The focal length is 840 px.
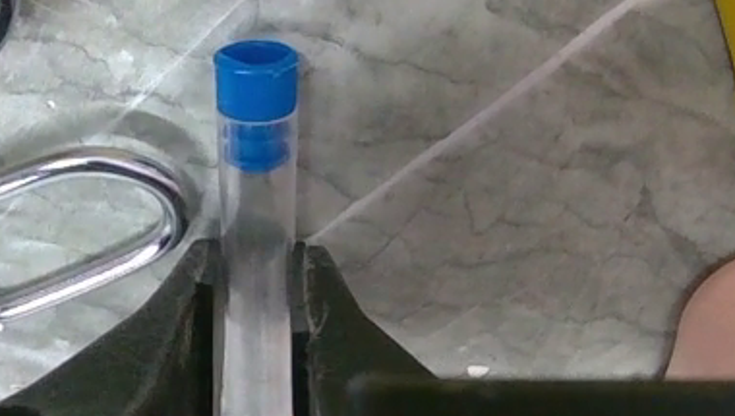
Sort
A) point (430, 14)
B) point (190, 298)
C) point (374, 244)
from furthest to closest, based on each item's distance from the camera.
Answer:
point (374, 244) → point (430, 14) → point (190, 298)

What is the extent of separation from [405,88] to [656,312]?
7.6cm

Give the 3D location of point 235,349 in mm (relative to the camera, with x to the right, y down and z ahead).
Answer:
(-25, 26, 156)

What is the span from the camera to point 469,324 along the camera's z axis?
0.170 m

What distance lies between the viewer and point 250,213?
0.458 feet

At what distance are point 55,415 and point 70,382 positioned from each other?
0.011 m

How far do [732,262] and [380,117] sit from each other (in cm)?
7.9

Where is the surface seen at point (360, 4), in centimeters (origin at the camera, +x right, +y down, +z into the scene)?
(-0.1, -3.2, 13.3)

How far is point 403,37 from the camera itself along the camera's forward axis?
137 mm

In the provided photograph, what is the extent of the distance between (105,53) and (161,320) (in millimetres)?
47

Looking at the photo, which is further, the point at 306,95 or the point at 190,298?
the point at 306,95

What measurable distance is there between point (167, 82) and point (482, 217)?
0.207ft

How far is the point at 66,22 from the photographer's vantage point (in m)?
0.124

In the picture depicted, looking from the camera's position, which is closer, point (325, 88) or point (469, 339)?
point (325, 88)

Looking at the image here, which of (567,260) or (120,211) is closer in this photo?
(120,211)

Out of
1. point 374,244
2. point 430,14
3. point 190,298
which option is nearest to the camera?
point 190,298

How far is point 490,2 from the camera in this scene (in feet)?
0.448

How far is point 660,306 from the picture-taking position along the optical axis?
0.178 m

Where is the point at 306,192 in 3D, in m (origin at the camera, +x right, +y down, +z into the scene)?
(-0.011, -0.003, 0.148)

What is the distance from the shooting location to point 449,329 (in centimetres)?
17.0

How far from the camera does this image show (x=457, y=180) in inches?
6.02

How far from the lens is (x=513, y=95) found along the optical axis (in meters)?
0.146

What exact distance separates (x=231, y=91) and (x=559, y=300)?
0.083 metres
